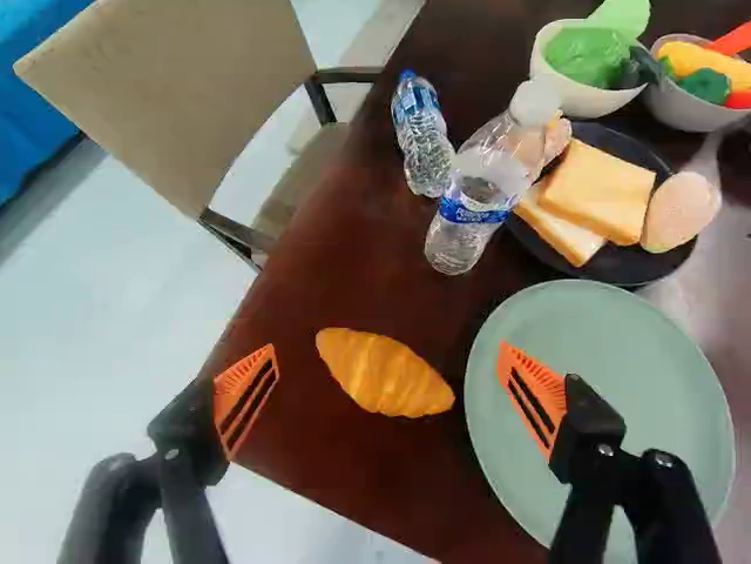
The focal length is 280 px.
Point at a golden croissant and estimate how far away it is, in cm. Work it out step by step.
Pixel: (386, 374)
Edges: (325, 329), (431, 415)
Apparent size = √((431 - 325)² + (415 - 329)²) = 136 px
Real size ≈ 13.0 cm
Distance = focal length × real size / apparent size = 280 × 13.0 / 136 = 26.8 cm
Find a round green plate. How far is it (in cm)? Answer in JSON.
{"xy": [657, 353], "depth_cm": 29.1}
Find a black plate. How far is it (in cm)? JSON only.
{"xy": [628, 267], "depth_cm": 32.6}
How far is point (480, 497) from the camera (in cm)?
25.4
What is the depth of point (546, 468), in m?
0.258
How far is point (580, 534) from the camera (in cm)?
7.9
